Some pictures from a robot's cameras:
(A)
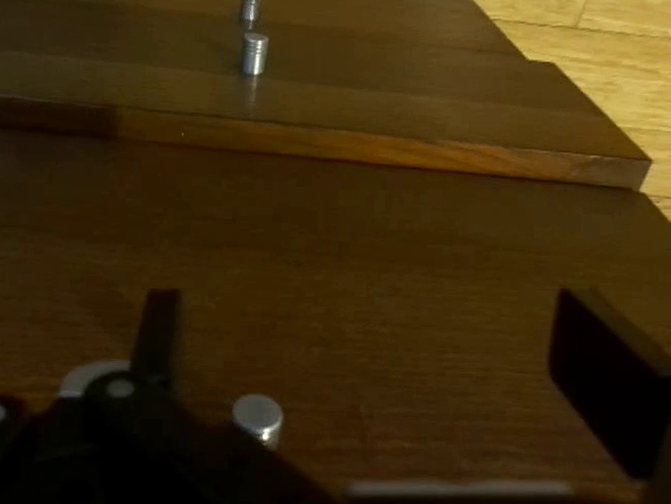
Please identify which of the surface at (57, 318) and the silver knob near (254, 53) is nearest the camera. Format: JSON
{"result": "surface at (57, 318)"}
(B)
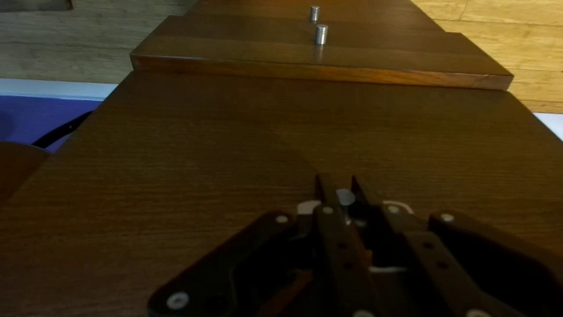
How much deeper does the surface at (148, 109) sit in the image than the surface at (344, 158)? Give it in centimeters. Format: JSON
{"result_cm": 3.5}
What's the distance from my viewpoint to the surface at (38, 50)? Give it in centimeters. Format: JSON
{"result_cm": 109.1}
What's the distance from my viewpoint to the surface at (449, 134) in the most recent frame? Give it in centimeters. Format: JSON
{"result_cm": 23.9}
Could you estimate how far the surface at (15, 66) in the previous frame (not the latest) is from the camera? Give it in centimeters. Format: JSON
{"result_cm": 32.3}
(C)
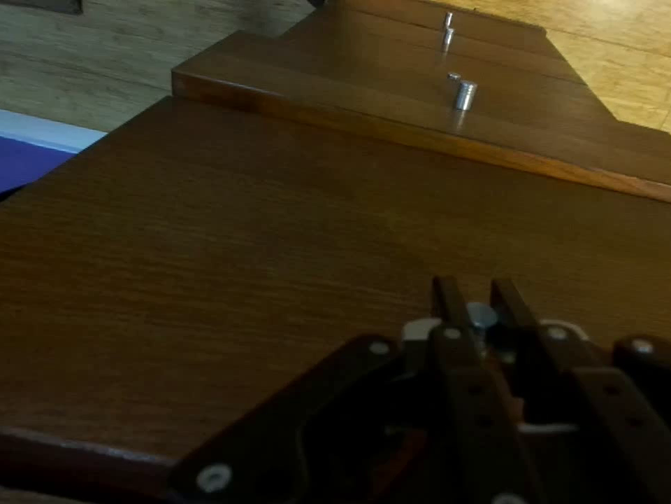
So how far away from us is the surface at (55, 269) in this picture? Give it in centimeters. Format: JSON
{"result_cm": 18.7}
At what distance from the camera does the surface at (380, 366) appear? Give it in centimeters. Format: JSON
{"result_cm": 11.3}
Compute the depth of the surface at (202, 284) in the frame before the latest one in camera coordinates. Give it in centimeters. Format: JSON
{"result_cm": 8.9}
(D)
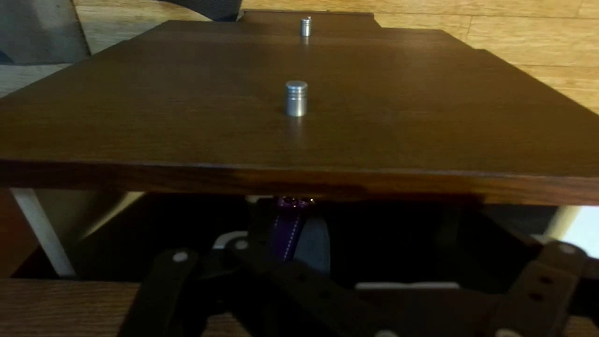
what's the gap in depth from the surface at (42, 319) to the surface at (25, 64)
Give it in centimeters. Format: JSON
{"result_cm": 97.6}
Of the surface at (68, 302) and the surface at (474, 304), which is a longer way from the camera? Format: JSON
{"result": "surface at (68, 302)"}
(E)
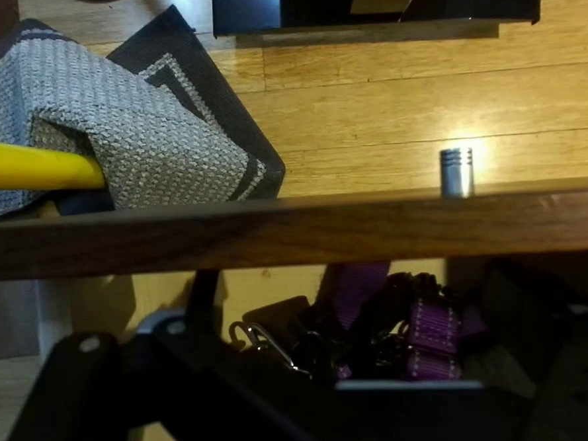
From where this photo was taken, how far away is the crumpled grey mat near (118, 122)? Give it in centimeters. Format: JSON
{"result_cm": 88.4}
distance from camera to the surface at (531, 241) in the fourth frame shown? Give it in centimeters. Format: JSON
{"result_cm": 11.5}
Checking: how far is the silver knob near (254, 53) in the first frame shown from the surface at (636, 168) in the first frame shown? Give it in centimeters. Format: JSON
{"result_cm": 17.9}
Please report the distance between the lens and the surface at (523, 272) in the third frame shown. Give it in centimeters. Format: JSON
{"result_cm": 20.8}
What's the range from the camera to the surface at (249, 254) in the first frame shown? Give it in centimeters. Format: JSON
{"result_cm": 25.4}
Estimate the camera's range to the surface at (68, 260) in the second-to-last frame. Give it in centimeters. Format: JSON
{"result_cm": 20.7}
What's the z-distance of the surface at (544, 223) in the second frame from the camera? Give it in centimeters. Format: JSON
{"result_cm": 17.4}
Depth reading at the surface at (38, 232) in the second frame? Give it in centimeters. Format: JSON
{"result_cm": 15.3}
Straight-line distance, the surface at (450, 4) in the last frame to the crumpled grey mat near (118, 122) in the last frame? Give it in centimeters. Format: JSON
{"result_cm": 74.8}
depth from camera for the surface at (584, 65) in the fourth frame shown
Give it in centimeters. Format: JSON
{"result_cm": 110.3}
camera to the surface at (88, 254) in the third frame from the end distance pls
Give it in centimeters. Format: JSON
{"result_cm": 19.5}
